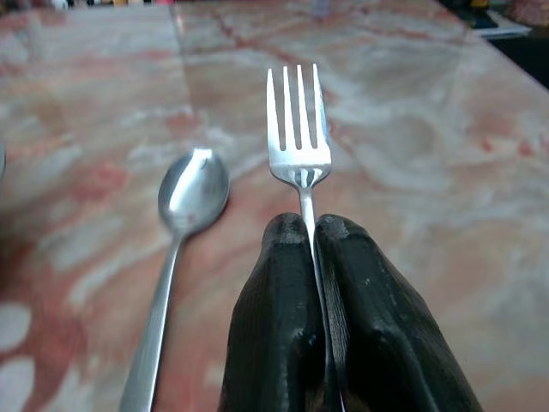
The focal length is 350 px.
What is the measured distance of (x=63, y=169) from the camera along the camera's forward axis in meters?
0.25

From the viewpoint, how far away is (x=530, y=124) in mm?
256

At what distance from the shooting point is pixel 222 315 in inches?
5.82

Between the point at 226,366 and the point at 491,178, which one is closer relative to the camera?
the point at 226,366

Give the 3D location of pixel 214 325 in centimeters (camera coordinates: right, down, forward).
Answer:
(-2.5, 5.1, 14.4)

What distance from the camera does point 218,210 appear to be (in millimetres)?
192

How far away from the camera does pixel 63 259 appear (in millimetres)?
178

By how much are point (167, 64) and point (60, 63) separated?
152mm

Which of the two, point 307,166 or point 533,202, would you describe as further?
point 533,202

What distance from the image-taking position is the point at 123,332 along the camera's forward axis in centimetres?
14.5

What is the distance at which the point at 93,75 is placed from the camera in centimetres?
39.6

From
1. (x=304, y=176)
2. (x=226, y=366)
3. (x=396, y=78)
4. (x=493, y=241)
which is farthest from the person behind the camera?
(x=396, y=78)

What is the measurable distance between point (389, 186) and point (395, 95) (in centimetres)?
13.6

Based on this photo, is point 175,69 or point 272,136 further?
point 175,69

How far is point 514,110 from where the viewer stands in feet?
0.90

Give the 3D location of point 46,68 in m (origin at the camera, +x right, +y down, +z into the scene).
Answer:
(-0.285, -0.168, 0.431)

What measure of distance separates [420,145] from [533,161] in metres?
0.07

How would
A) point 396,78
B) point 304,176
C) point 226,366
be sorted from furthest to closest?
1. point 396,78
2. point 304,176
3. point 226,366

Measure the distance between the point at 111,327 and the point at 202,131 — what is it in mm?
169

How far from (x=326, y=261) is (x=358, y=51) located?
0.39 metres

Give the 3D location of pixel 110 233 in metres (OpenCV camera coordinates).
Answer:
(-0.091, 0.017, 0.191)

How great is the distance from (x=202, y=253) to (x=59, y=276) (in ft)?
0.23

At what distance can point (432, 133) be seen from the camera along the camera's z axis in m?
0.25
